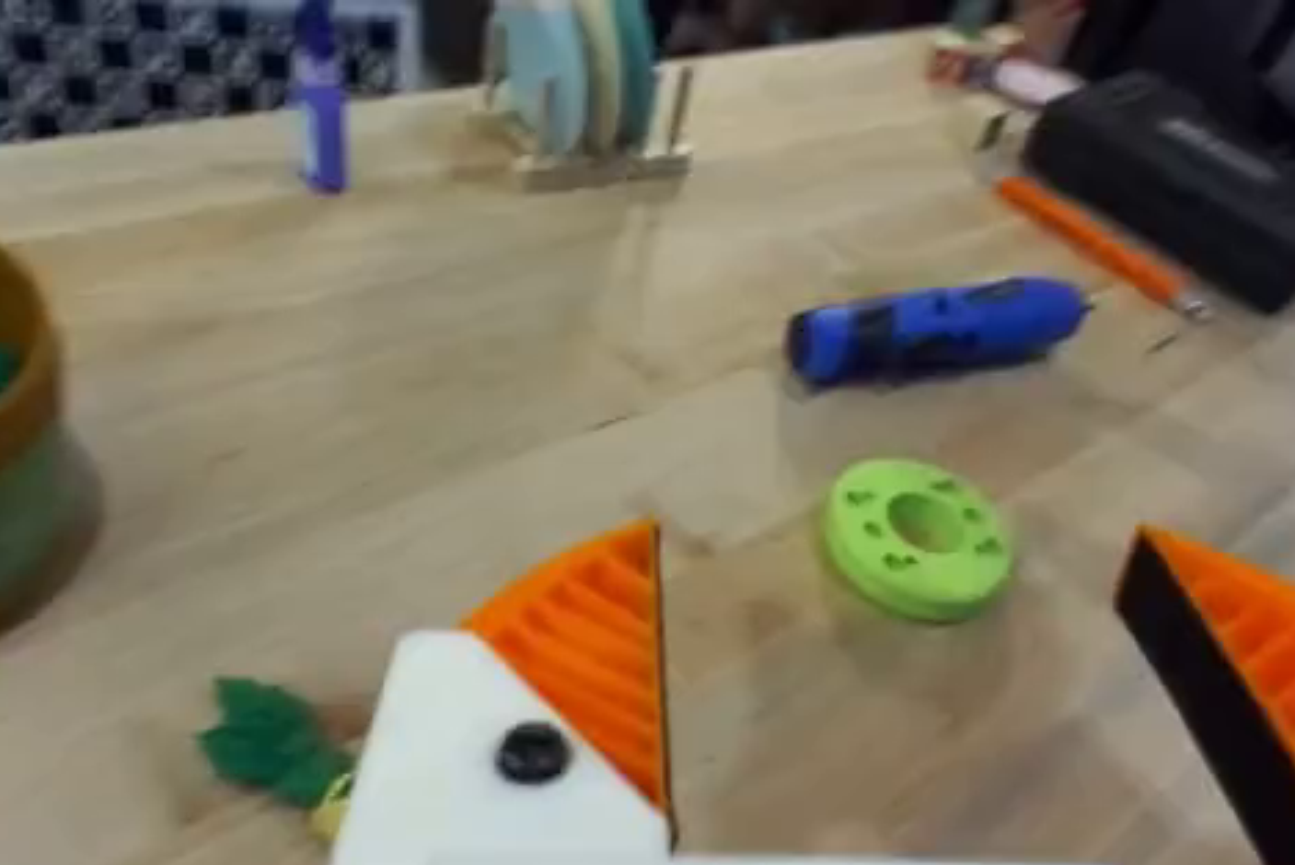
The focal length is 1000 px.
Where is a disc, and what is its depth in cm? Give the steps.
Pixel: (920, 543)
Edge pixels: (846, 470), (979, 603)
Span in the image = sqrt((979 - 846)^2 + (603 - 470)^2) = 188 px
Real span ≈ 8.7 cm
Distance = focal length * real span / span in the image = 1000 * 8.7 / 188 = 46.3 cm
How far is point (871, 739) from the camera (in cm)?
40.8
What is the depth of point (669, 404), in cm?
51.7
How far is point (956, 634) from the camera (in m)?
0.46
